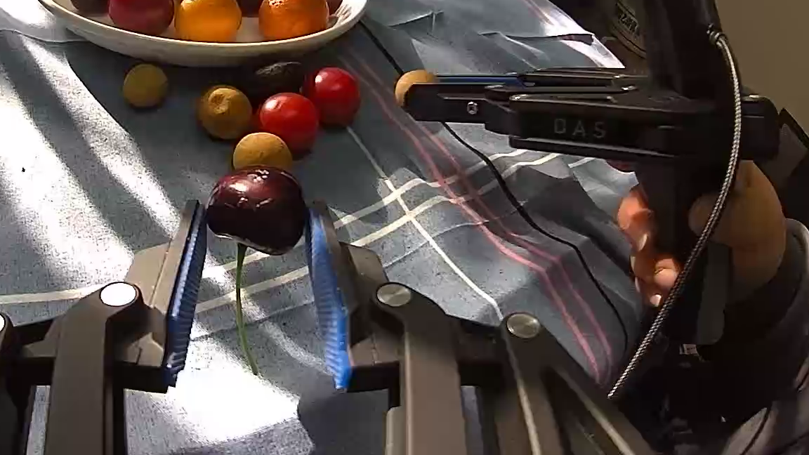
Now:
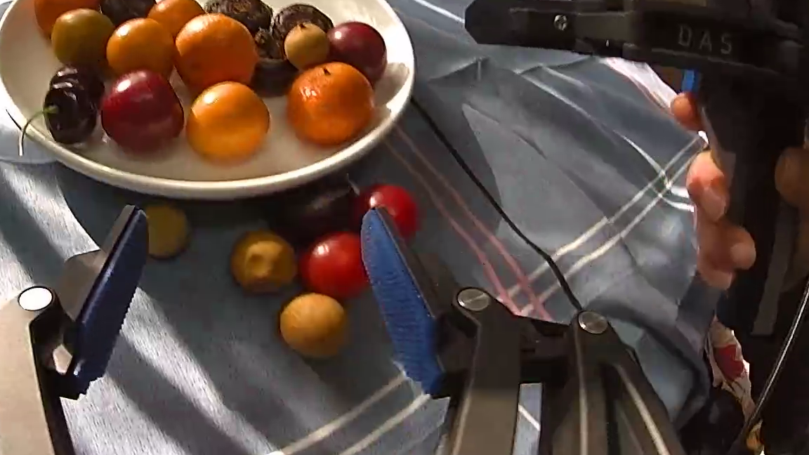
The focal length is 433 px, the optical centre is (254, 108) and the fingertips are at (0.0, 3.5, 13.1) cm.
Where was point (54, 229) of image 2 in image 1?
[58, 80]
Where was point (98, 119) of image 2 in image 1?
[107, 11]
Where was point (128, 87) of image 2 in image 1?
out of view
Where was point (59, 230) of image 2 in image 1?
[62, 81]
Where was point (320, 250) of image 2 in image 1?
[271, 103]
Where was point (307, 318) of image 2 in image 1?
[255, 143]
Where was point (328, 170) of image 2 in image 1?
[283, 47]
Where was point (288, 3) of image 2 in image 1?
out of view
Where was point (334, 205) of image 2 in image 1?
[286, 68]
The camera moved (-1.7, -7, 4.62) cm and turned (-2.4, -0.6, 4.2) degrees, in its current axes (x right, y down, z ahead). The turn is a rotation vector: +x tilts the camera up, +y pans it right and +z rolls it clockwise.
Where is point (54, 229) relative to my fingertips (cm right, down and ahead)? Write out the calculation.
In image 1: (58, 80)
Lens distortion: too large to triangulate
Depth ≈ 17.1 cm
Right of the camera ≈ -8.8 cm
Down from the camera ≈ 5.3 cm
From the fingertips = (right, down, depth) - fingertips = (-8.8, 5.3, 17.1) - (0.0, 3.5, 13.1) = (-8.8, 1.8, 4.0) cm
Between the fingers? no
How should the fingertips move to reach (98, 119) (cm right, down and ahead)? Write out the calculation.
In image 1: (107, 11)
Lens distortion: small
With the camera's turn undone = (107, 11) rotated by (2.4, 0.6, -4.2) degrees = (103, 3)
Parallax in y = 3 - 119 = -116 px
Pixels from centre = 3 - 108 = -105 px
Depth = (focal length × move down - pixels from centre × move ahead) / parallax = (433 × (-7) - (-105) × 4.62) / (-116) = (-3031 - (-485.1)) / (-116) = -2545.9 / (-116) = 21.9 cm
Right of the camera ≈ -8.3 cm
Down from the camera ≈ 0.6 cm
From the fingertips = (right, down, depth) - fingertips = (-8.3, 0.6, 21.9) - (0.0, 3.5, 13.1) = (-8.3, -2.9, 8.8) cm
Between the fingers? no
